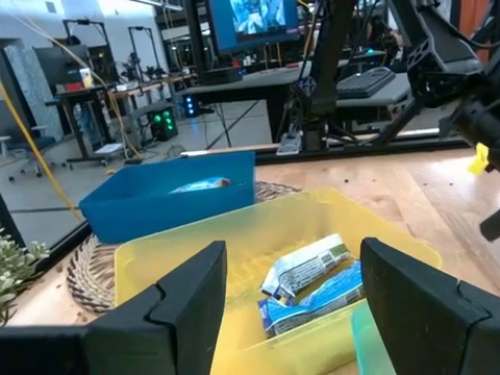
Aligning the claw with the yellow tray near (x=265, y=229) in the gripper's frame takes 0.005m to the left and 0.131m down.
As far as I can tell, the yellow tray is 0.414m from the camera.
